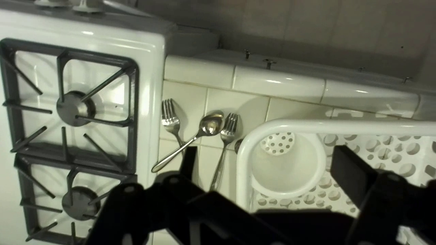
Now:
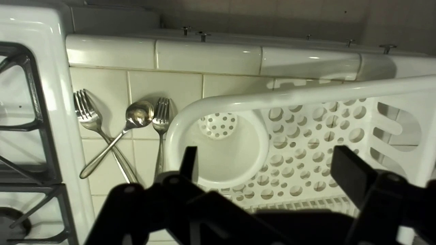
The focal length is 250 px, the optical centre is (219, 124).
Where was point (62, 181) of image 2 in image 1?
[135, 172]
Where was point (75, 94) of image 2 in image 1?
[163, 101]
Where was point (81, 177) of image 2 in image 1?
[152, 171]
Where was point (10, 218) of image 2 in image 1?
[87, 196]
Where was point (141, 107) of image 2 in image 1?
[216, 119]
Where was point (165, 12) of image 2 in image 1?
[223, 34]
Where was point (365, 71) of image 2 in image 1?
[423, 111]
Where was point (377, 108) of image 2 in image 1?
[431, 147]
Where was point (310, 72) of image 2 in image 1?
[368, 106]
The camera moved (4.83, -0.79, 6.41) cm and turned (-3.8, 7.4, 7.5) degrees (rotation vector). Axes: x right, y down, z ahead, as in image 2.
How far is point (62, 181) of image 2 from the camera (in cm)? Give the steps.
In image 1: (135, 172)
Lens distortion: small
Without the rotation = (135, 172) rotated by (3.8, -7.4, -7.5) degrees = (105, 170)
Disparity in x = 105 − 62 = 43 px
Pixels from centre = 105 − 219 = -114 px
Depth = (focal length × move right − pixels from centre × move ahead) / disparity = (250 × 4.83 − (-114) × 6.41) / 43 = (1207.5 − (-730.74)) / 43 = 1938.24 / 43 = 45.1 cm
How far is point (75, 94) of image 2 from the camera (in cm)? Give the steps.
In image 1: (163, 101)
Lens distortion: small
Without the rotation = (163, 101) rotated by (3.8, -7.4, -7.5) degrees = (124, 93)
Disparity in x = 124 − 75 = 49 px
Pixels from centre = 124 − 219 = -95 px
Depth = (focal length × move right − pixels from centre × move ahead) / disparity = (250 × 4.83 − (-95) × 6.41) / 49 = (1207.5 − (-608.95)) / 49 = 1816.45 / 49 = 37.1 cm
